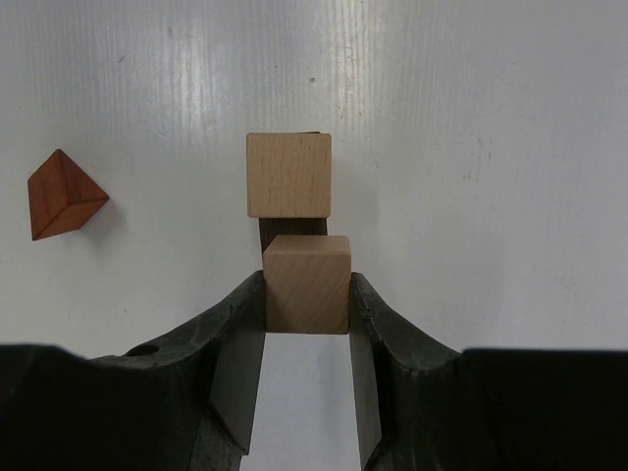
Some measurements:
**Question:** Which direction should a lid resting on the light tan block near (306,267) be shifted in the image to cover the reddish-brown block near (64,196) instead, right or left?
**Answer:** left

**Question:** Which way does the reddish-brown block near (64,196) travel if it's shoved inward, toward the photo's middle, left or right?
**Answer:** right

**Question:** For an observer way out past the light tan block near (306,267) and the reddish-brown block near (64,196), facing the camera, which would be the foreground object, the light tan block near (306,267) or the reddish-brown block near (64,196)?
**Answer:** the reddish-brown block

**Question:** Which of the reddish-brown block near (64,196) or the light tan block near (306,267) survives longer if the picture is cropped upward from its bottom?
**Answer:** the reddish-brown block

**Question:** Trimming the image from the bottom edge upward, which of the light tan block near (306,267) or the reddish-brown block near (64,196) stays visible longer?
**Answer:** the reddish-brown block

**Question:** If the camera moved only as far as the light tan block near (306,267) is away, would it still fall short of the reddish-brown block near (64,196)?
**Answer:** yes

